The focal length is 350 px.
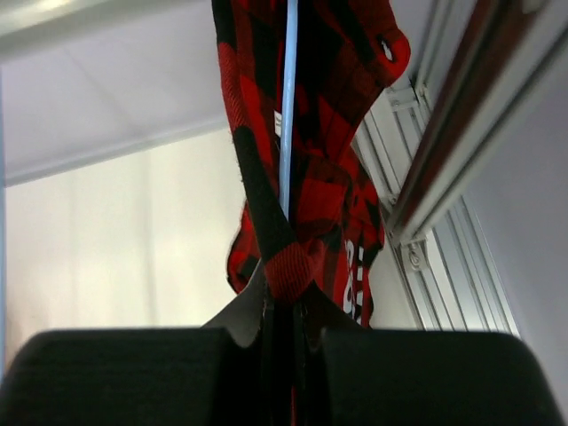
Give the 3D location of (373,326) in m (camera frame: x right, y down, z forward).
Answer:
(0.125, 0.160, 0.507)

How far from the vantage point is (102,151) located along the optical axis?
682mm

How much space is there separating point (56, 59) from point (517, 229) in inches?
25.82

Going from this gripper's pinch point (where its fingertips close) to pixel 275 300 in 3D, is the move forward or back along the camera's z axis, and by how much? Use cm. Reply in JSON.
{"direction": "back", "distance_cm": 5.4}

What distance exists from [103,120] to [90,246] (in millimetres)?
227

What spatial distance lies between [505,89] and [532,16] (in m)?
0.037

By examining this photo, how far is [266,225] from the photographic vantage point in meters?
0.100

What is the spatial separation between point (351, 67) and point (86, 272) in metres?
0.609

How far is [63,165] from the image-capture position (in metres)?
0.690

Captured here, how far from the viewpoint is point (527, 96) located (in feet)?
0.565

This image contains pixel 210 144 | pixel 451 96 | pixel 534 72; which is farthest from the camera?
pixel 210 144

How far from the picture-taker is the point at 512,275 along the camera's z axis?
18.68 inches

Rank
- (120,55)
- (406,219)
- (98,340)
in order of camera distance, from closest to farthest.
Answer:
1. (98,340)
2. (406,219)
3. (120,55)

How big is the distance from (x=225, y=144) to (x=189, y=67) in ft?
0.489

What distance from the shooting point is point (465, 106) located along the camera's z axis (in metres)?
0.192

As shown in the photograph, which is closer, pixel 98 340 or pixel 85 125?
pixel 98 340

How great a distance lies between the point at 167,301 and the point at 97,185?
0.274 m

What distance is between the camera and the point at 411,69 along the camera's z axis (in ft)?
2.043

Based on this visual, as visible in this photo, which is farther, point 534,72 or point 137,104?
point 137,104

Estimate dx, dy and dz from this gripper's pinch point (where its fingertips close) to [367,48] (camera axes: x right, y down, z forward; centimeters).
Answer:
(4.3, -10.5, 2.6)

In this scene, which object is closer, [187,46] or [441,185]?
[441,185]

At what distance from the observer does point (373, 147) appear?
55.7cm

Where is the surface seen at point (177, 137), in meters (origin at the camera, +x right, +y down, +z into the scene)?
(-0.212, -0.153, 0.664)

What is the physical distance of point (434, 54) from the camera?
56.3 centimetres

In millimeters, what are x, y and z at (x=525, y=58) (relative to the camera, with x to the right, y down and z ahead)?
(103, -69, 149)

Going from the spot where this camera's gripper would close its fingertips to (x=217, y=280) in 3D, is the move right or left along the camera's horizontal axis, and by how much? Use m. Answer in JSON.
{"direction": "left", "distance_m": 0.112}

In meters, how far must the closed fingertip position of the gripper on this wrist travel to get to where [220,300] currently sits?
0.437
